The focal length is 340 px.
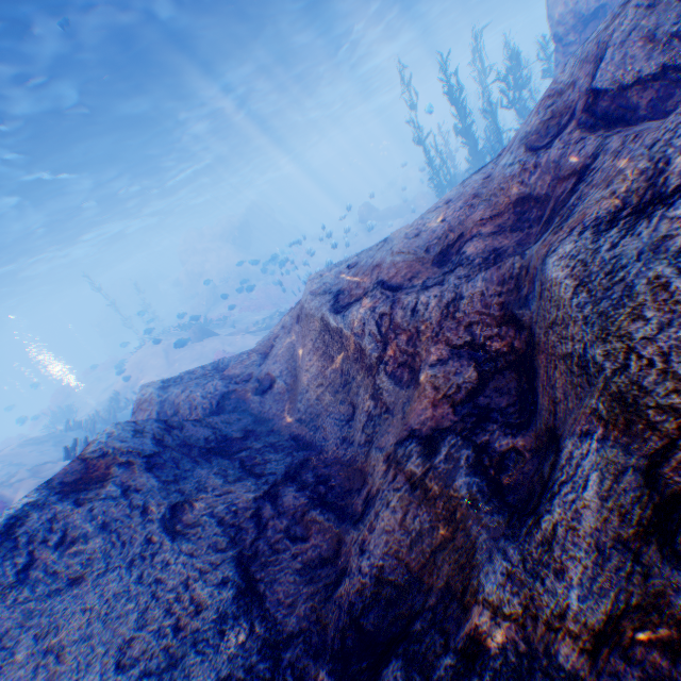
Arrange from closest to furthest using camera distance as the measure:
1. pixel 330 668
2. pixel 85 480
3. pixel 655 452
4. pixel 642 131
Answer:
pixel 655 452 → pixel 330 668 → pixel 642 131 → pixel 85 480

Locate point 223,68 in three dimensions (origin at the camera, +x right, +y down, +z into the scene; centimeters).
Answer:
(-563, -1314, 1645)

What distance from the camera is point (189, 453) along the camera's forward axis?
4.17 meters

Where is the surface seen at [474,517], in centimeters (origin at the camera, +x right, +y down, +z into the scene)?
(92, 123, 236)

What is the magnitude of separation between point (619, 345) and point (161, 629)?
3697 mm

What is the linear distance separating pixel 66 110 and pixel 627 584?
19289mm

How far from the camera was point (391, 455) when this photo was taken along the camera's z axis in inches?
124

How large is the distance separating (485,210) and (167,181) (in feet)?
103

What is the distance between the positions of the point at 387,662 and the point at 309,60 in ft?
88.4

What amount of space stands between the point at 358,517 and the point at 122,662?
6.63 feet

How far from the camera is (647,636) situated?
5.11ft

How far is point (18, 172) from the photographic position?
15281 millimetres

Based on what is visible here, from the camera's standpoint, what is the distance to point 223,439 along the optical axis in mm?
4531

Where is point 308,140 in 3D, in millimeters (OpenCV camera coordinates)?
(-4232, -26019, 44406)

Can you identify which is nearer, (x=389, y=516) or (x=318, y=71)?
(x=389, y=516)

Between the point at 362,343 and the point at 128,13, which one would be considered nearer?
the point at 362,343

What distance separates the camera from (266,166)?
45344 millimetres

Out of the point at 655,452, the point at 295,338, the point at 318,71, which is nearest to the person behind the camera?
the point at 655,452

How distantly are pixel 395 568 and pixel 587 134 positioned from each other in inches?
168

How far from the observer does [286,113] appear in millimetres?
28453

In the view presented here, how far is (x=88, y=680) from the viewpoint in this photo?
2.48 m

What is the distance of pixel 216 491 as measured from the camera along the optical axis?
145 inches

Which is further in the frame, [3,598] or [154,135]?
[154,135]
